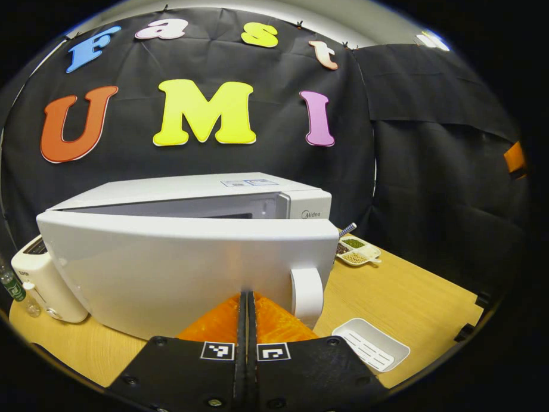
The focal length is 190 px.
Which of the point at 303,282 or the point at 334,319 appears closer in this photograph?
the point at 303,282

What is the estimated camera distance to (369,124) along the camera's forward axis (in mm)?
824

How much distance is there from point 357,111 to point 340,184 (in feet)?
1.453

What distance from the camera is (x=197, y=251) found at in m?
0.111

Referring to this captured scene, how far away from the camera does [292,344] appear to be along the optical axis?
62mm

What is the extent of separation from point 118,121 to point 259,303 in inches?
25.18

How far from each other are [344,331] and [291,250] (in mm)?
249

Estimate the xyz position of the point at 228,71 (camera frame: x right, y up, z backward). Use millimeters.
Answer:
(-152, 572, -526)

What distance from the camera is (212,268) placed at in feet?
0.382

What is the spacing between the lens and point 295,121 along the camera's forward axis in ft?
2.192

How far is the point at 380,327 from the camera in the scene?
24.0cm

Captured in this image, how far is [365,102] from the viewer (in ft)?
2.569

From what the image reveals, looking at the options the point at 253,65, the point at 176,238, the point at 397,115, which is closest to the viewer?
the point at 176,238

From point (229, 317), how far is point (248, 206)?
0.154 meters

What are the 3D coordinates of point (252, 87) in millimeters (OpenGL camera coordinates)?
(-67, 501, -583)

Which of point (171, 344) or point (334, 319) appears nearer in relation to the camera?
point (171, 344)

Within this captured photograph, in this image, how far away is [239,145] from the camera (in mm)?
600

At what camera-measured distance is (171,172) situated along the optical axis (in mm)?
510

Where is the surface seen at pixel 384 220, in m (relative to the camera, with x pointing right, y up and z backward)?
(0.567, -0.081, -0.858)

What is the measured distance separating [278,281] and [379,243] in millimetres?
961

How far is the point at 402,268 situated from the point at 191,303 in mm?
570

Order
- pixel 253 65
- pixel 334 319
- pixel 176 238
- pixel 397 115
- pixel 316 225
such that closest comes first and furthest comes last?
pixel 176 238 → pixel 316 225 → pixel 334 319 → pixel 253 65 → pixel 397 115

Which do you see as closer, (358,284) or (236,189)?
(236,189)
